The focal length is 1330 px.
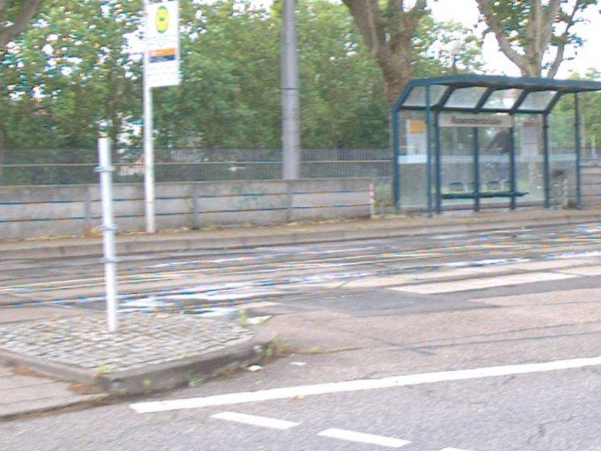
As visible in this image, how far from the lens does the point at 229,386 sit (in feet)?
26.1

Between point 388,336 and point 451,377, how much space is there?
1.58 metres

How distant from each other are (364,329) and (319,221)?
43.5 ft

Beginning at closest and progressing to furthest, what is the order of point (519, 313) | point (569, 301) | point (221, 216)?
point (519, 313) → point (569, 301) → point (221, 216)

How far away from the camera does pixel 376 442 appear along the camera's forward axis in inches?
253

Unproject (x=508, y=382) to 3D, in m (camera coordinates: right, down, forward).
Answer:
(1.24, 0.90, 7.94)

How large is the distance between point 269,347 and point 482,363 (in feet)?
4.62

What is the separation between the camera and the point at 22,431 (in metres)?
6.80

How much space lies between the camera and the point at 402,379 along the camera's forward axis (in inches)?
318

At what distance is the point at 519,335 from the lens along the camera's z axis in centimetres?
960

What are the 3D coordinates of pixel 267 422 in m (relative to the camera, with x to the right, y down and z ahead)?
(-0.16, 0.95, 6.87)

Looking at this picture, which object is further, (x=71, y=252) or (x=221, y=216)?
(x=221, y=216)

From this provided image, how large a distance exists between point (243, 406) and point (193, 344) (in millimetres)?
1343

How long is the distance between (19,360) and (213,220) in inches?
579

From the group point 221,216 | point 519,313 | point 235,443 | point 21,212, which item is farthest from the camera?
point 221,216

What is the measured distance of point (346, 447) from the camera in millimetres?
6386

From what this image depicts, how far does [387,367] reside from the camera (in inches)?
332

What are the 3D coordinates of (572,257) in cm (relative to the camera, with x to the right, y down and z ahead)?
(316, 36, 1535)

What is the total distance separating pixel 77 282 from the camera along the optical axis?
1348cm

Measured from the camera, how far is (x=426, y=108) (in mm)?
26640

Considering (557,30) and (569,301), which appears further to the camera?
(557,30)

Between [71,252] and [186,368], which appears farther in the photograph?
[71,252]

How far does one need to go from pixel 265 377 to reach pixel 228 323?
4.17 ft
